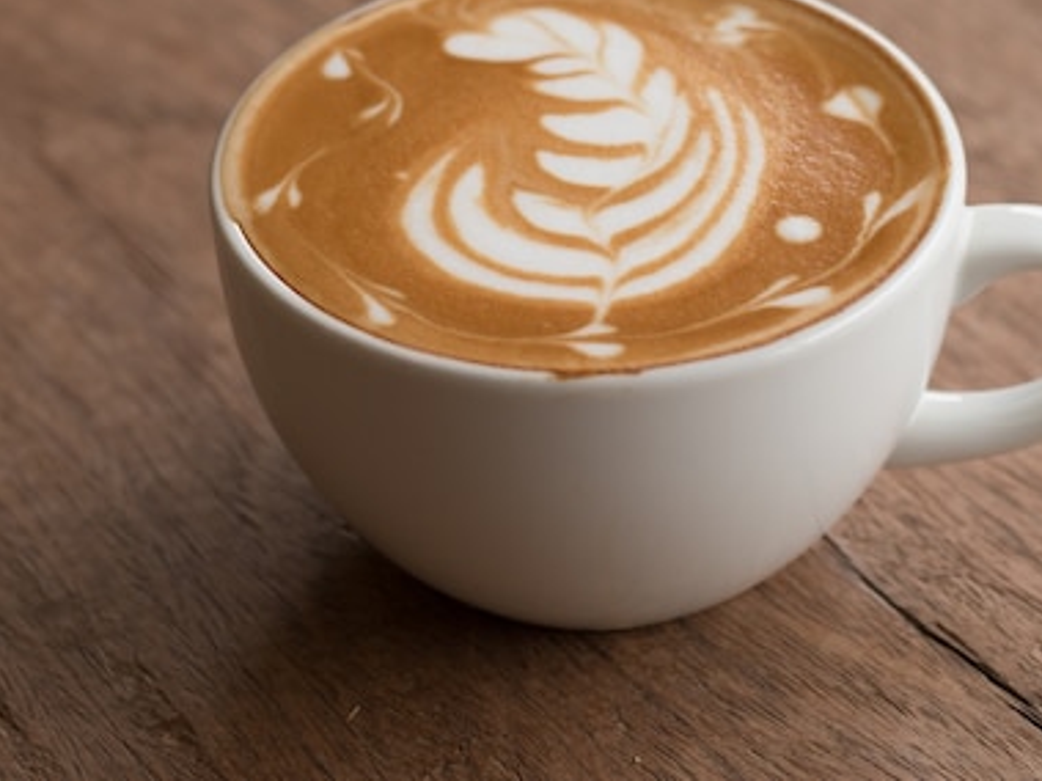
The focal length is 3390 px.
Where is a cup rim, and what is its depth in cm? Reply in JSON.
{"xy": [606, 375], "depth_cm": 41.8}
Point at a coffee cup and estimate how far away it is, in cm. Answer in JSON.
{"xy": [625, 281], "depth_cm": 43.9}
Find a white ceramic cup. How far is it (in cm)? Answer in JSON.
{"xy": [666, 430], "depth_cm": 42.2}
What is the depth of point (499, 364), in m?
0.42
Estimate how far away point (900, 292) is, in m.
0.43
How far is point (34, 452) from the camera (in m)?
0.51
